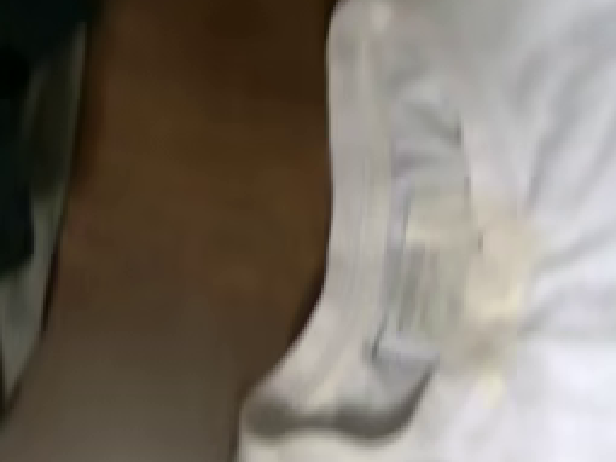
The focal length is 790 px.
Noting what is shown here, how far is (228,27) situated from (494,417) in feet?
0.585

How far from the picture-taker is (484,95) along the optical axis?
30.8 centimetres

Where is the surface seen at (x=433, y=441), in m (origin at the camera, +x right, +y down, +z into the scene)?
(0.047, 0.081, 0.303)

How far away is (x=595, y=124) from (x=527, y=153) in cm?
2.7

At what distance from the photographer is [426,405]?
11.92 inches

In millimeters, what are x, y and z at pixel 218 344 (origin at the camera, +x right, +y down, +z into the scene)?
(-35, 43, 296)

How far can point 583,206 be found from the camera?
310 mm

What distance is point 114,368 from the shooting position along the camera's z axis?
0.960 ft

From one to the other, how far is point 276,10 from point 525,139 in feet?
0.343

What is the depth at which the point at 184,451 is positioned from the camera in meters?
0.294

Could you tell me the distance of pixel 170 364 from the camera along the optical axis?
0.966ft

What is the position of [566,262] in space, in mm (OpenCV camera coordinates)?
(96, 13, 309)

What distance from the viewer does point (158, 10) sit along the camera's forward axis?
0.978 ft

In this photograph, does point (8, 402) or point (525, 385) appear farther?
point (525, 385)

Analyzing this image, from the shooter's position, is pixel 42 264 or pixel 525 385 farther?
pixel 525 385

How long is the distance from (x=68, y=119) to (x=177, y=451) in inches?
5.18

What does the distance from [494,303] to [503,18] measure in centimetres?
10.6

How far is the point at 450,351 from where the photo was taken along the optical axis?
304 millimetres

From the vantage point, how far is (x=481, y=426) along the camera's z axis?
0.304 metres

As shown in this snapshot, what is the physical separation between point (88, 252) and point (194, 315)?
0.154 feet
